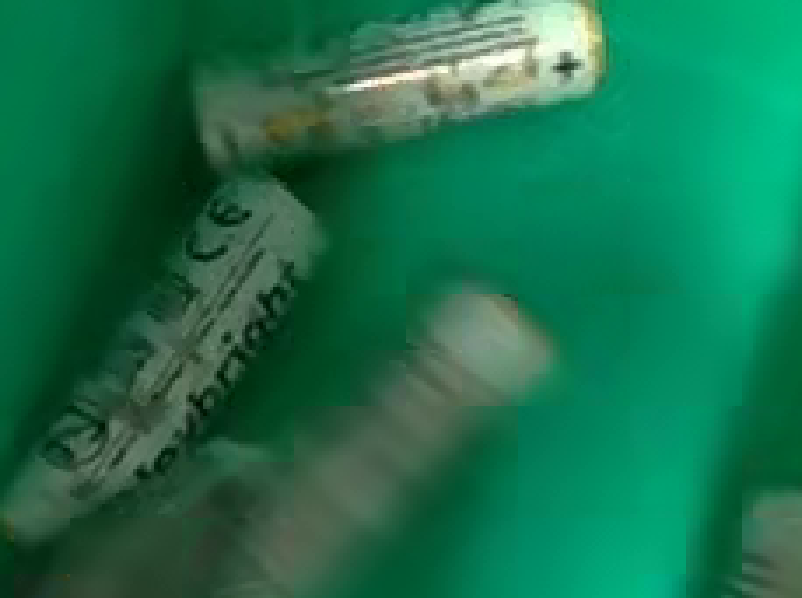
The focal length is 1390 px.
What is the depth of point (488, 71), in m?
0.18
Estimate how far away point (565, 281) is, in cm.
18.4
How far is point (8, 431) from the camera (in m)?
0.15
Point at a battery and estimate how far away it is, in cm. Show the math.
Pixel: (404, 78)
Opposite edges: (202, 122), (602, 34)
Apparent size = sqrt((602 - 202)**2 + (122 - 34)**2) = 410 px
Physical size ~ 5.2 cm
Distance from the camera = focal length * physical size / apparent size = 1390 * 5.2 / 410 = 17.6 cm
